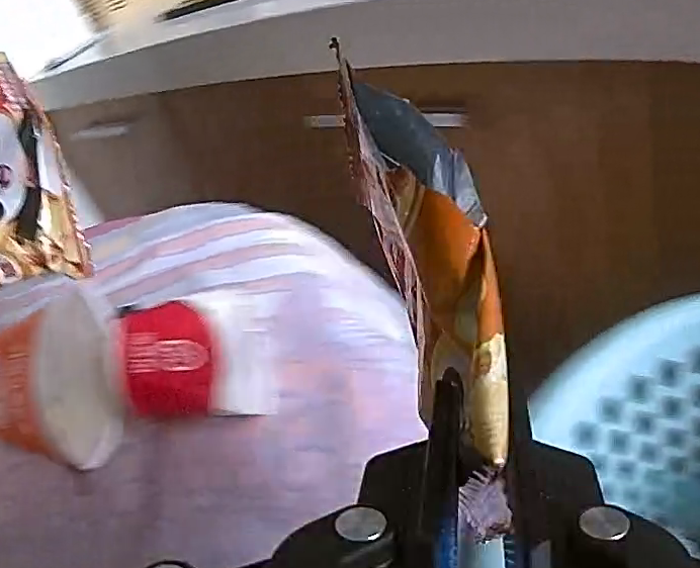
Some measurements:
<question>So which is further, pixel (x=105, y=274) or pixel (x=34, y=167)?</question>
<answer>pixel (x=105, y=274)</answer>
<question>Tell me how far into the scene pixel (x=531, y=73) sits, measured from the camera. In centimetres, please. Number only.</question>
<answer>35.6</answer>
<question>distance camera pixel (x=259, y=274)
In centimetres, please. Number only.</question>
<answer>38.1</answer>
